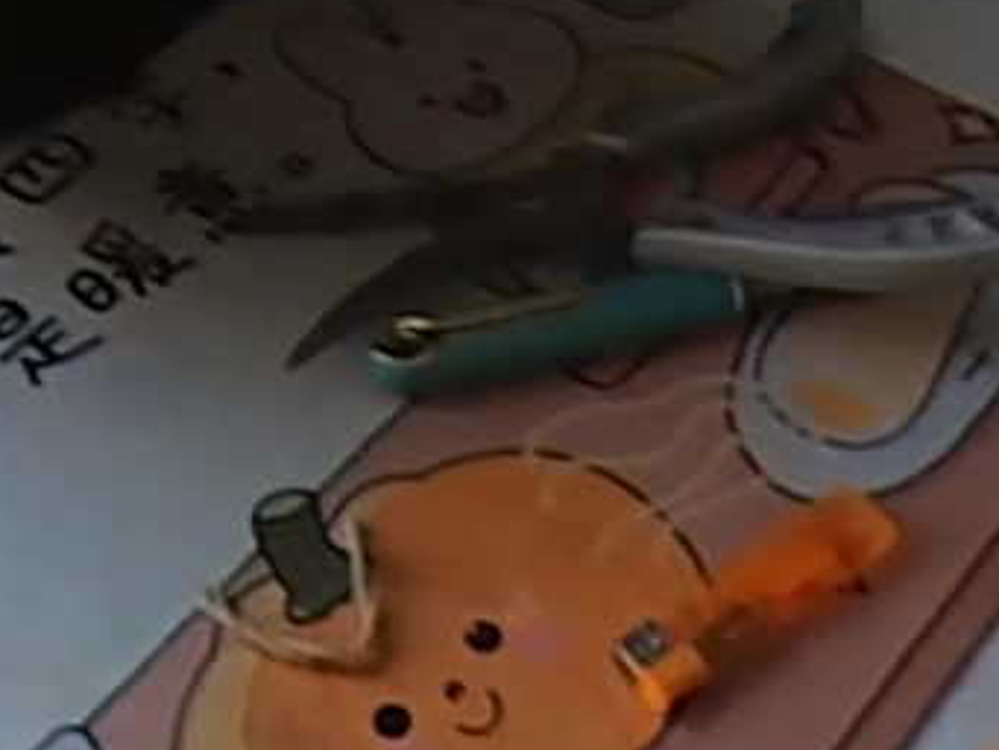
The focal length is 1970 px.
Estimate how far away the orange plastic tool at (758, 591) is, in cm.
52.0
